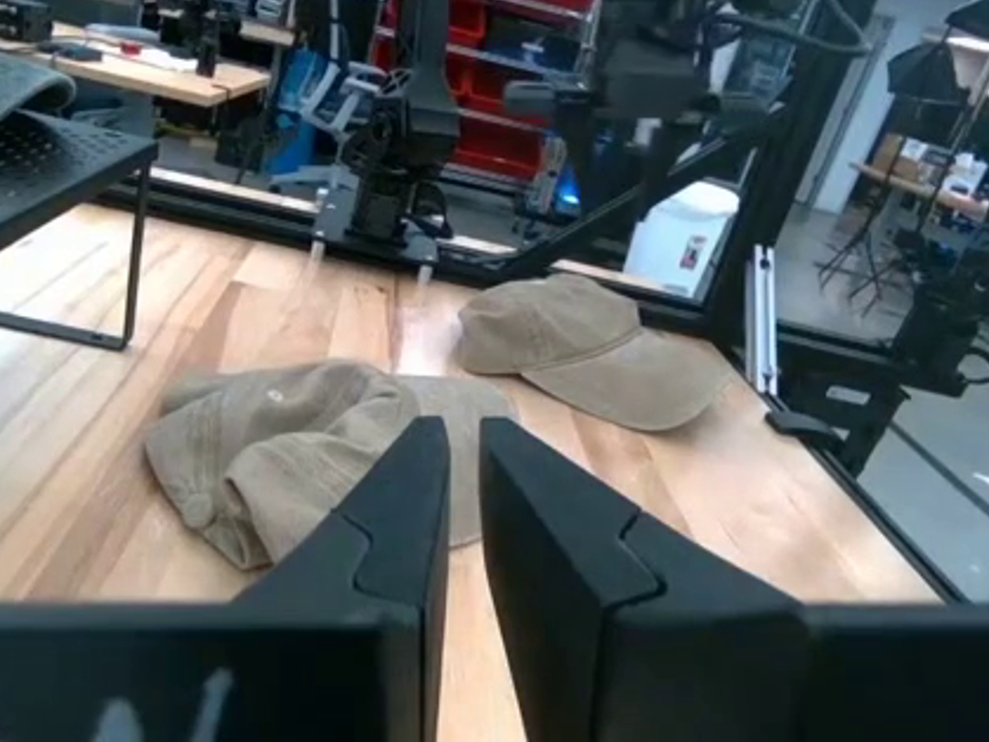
[request] Swinging the camera to the right, is the tan cap near (322, 433) lost from view later or earlier than the middle of the current shot?
[reply] Earlier
[request] If you subtract the horizontal image position of the hat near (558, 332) from that of the tan cap near (322, 433), measured from the left edge, is the result positive?
[reply] No
